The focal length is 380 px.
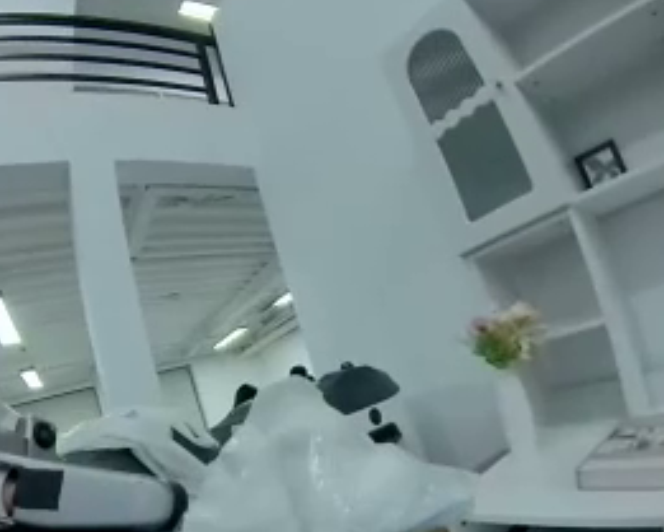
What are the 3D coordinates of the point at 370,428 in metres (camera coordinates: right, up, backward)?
(0.117, -0.484, -1.071)

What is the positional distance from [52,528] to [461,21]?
1.25m

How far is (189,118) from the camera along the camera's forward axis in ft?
7.43

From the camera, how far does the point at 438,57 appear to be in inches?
41.22

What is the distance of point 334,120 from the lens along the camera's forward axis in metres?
1.84

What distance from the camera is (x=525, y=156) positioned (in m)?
0.87

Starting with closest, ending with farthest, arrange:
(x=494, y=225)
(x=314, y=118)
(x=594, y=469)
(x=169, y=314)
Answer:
(x=594, y=469), (x=494, y=225), (x=314, y=118), (x=169, y=314)

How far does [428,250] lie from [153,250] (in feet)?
8.55

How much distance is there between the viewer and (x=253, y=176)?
8.111ft

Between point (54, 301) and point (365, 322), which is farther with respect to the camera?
point (54, 301)

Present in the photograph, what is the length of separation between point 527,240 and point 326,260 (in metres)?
1.08

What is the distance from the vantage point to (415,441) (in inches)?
46.28

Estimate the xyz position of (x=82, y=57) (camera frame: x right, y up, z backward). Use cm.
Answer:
(-163.0, 148.4, -230.3)

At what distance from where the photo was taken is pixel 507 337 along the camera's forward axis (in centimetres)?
79.0

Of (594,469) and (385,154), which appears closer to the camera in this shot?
(594,469)

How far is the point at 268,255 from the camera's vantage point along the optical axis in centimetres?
412.1

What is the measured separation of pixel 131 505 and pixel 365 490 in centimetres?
11.2

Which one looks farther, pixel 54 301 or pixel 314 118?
pixel 54 301

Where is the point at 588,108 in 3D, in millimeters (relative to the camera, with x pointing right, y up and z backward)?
(699, 473, -967)

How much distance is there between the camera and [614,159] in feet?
3.00

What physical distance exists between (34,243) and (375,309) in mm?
2538

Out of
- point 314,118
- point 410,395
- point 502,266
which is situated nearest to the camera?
point 502,266

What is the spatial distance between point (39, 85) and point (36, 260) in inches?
53.61
